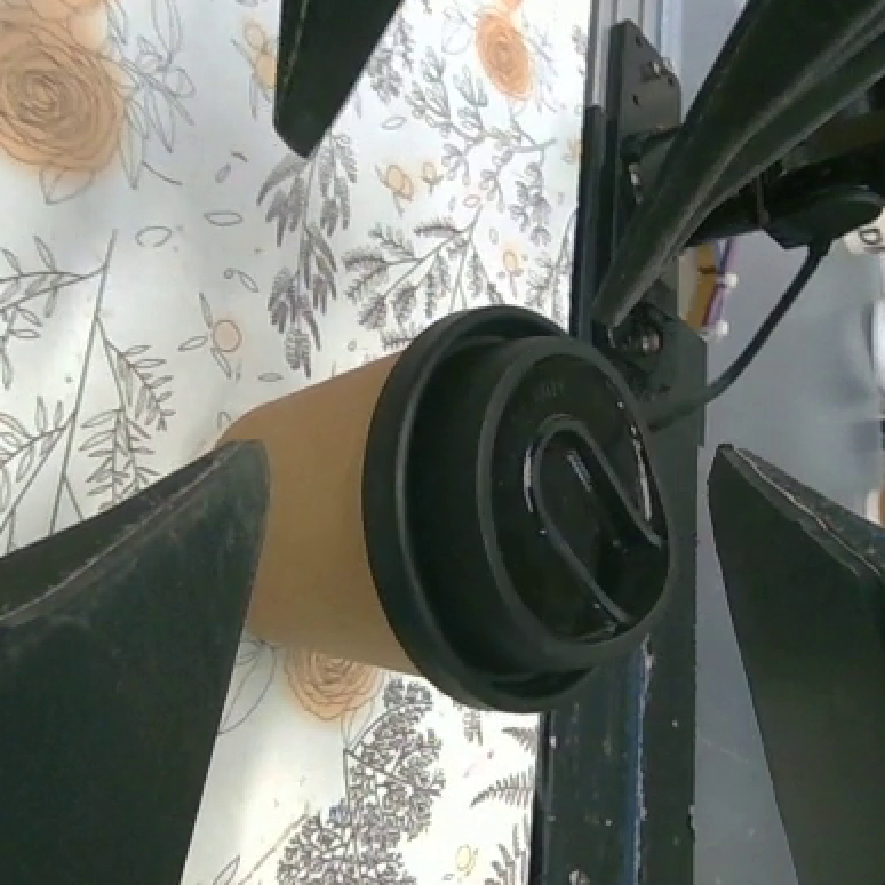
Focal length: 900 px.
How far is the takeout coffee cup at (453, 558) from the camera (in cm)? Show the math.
True span ≈ 7.2 cm
Edges: (411, 346), (483, 704)
Span in pixels = √((483 − 411)² + (704 − 346)²) = 365 px
Depth = focal length × true span ÷ span in pixels = 900 × 7.2 ÷ 365 = 17.8 cm
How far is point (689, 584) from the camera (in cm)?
45.5
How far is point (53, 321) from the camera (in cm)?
21.4
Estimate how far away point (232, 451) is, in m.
0.136
